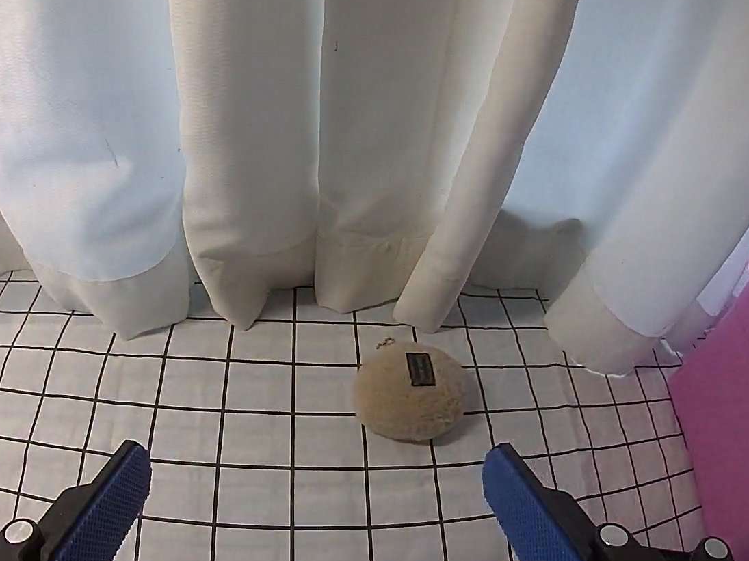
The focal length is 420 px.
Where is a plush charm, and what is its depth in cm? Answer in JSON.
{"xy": [410, 394], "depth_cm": 25.4}
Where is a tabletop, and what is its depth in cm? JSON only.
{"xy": [291, 521], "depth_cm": 23.9}
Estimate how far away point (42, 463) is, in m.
0.236
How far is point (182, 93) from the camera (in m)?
0.168
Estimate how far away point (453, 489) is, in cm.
25.7
